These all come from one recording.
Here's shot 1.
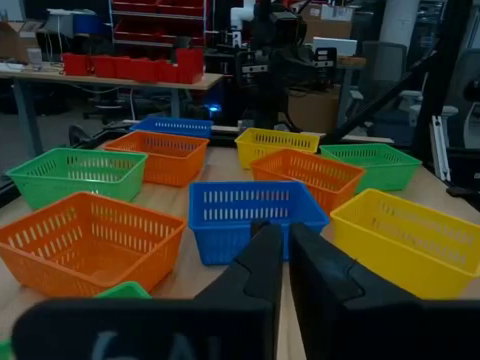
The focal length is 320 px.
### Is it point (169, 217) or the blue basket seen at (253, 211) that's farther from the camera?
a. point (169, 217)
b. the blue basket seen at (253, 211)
b

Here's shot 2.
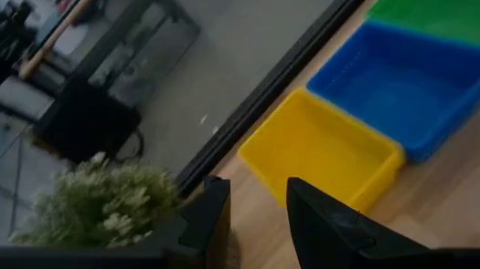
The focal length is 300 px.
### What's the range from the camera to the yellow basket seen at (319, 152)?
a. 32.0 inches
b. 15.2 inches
b

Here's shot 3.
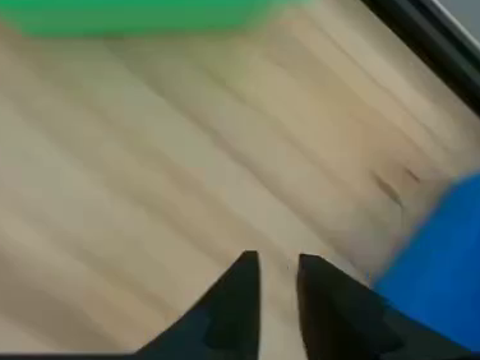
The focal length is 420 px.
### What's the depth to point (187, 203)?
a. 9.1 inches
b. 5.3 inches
a

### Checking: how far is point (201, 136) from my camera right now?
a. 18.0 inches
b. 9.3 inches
b

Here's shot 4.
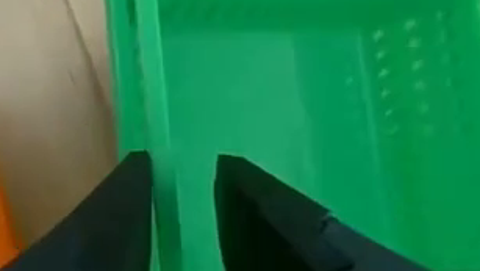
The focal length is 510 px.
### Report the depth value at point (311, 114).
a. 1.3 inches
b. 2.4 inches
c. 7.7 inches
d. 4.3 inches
c

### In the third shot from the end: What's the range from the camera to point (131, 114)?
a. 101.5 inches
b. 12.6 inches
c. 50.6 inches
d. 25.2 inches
a

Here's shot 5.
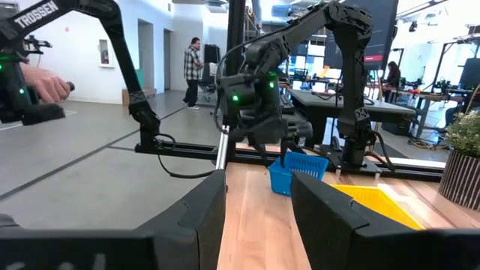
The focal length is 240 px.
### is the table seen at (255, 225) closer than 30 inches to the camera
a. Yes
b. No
a

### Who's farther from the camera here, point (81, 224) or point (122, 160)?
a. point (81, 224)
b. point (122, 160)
b

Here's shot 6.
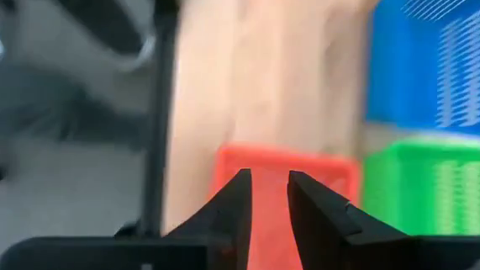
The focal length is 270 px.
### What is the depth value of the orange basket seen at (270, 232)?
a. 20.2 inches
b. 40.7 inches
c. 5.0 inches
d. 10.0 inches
d

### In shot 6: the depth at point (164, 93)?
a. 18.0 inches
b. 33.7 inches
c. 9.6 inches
c

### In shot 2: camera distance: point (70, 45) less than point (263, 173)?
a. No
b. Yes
a

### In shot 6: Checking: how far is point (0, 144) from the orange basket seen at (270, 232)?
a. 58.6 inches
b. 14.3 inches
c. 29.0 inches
c

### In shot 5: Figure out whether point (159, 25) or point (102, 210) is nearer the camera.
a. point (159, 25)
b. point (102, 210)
b

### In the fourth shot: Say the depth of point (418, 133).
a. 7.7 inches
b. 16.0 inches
a

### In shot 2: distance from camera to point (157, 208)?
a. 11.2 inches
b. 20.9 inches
a

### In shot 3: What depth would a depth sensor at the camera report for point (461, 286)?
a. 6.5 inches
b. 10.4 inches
b

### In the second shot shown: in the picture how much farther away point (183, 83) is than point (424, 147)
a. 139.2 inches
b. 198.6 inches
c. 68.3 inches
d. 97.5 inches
d

